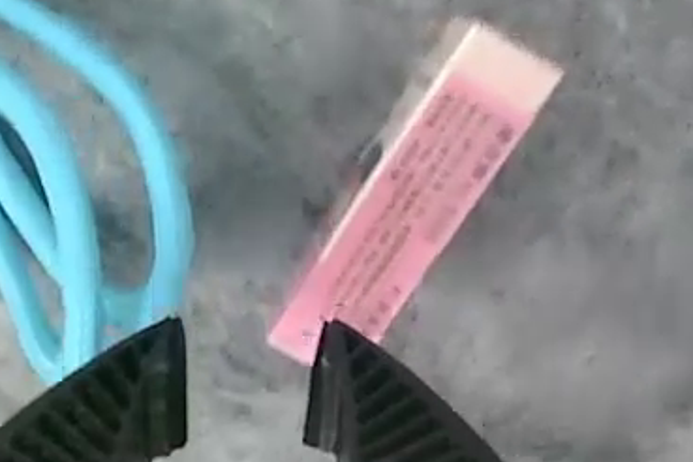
Can you tell whether the pink eraser is broader than 3 cm? Write 1 for yes and 0 for no.
0
Longest side of the pink eraser — how long in cm? Round it.
6
How far does the camera sit from the pink eraser in cm? Round it.
13
